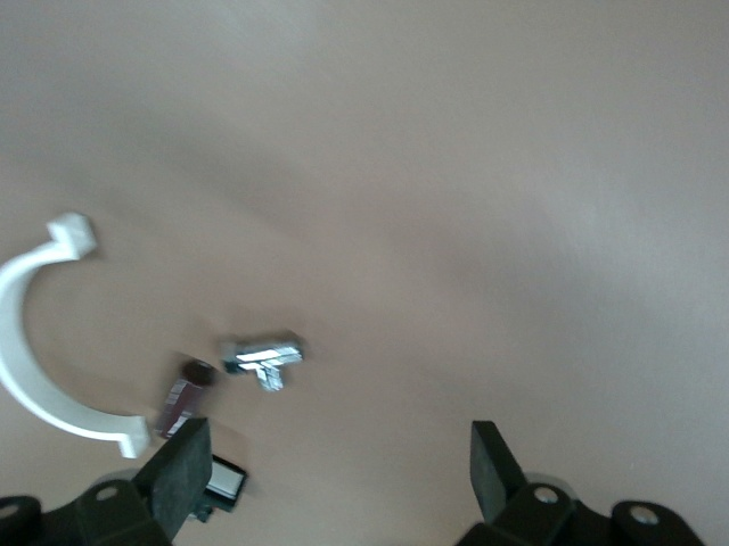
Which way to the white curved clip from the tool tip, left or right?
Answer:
left
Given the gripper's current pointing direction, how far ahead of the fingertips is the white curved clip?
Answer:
7.2 inches
